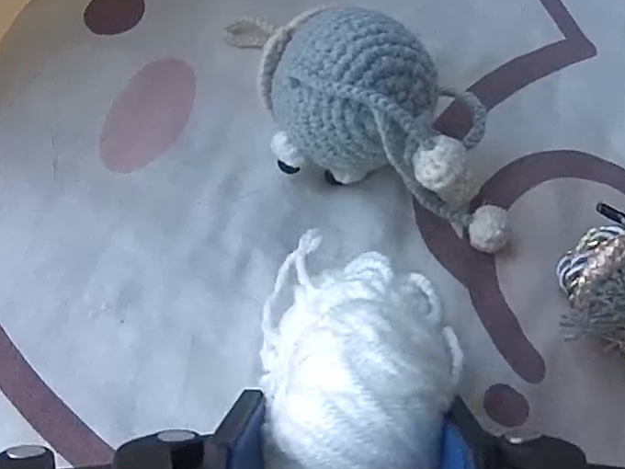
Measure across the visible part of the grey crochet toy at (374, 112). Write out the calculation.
Actual size ≈ 5.1 cm
Opposite edges: (347, 185), (407, 28)
Size in pixels = √((407 − 347)² + (185 − 28)²) = 168 px
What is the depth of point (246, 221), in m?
0.210
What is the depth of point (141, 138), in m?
0.218
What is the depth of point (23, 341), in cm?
18.5
